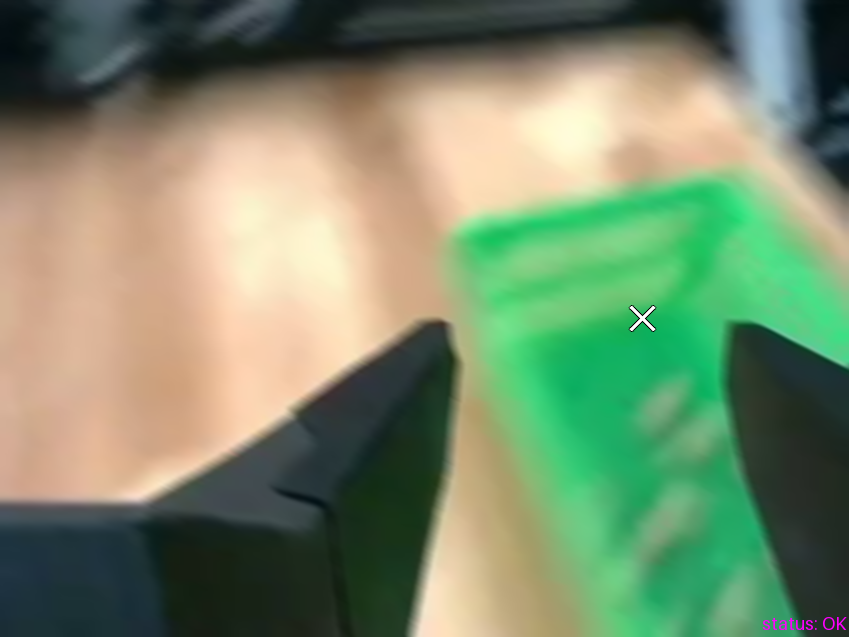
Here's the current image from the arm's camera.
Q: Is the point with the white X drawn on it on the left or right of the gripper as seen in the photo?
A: right
